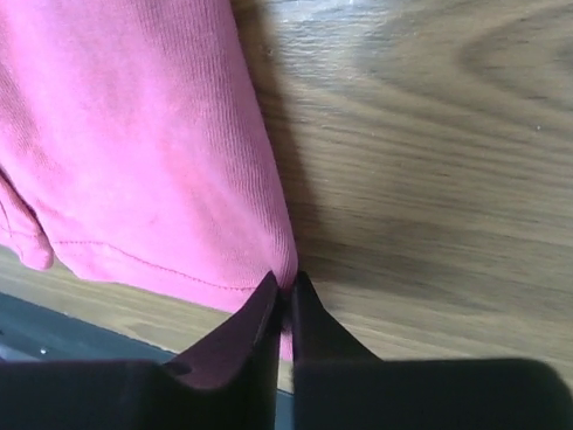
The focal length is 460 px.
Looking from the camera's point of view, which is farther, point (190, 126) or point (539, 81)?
point (190, 126)

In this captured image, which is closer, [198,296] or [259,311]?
[259,311]

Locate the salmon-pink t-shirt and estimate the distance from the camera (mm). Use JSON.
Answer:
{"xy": [125, 112], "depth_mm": 126}

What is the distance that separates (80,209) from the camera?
6.81 inches

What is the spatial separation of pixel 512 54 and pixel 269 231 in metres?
0.08

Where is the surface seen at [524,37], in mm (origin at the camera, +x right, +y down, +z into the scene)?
(39, -29, 74)

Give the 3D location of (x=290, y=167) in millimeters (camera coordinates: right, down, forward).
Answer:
(1, -12, 119)

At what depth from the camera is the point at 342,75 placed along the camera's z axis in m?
0.09

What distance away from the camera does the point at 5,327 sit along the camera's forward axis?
16.36 inches

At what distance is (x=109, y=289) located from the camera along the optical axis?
24.1cm

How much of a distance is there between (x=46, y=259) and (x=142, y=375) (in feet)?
0.67

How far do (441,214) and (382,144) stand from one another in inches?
0.92

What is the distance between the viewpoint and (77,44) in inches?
4.53

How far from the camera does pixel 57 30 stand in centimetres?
11.4

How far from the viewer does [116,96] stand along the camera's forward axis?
12.3cm

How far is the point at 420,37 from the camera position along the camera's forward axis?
0.08m

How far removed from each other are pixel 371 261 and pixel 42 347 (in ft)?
1.23

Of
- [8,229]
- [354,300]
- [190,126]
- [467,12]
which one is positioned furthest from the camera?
[8,229]
